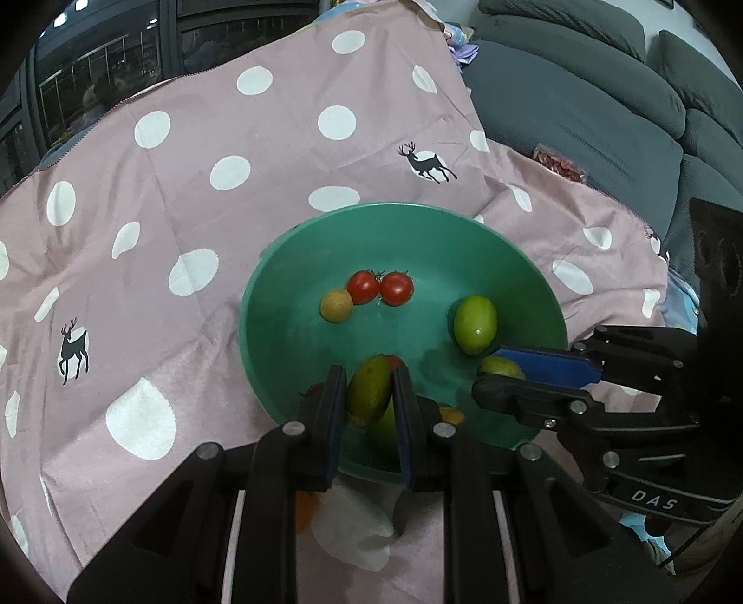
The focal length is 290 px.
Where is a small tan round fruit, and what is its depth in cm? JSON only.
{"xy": [335, 305], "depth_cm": 23.0}
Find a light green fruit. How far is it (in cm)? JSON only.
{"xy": [475, 324], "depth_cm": 21.4}
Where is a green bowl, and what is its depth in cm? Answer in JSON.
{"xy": [297, 259], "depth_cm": 21.0}
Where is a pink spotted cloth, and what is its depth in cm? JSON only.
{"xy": [185, 195], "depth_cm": 34.6}
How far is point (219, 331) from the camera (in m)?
0.20
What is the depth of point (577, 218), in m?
0.44
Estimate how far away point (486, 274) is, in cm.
23.2
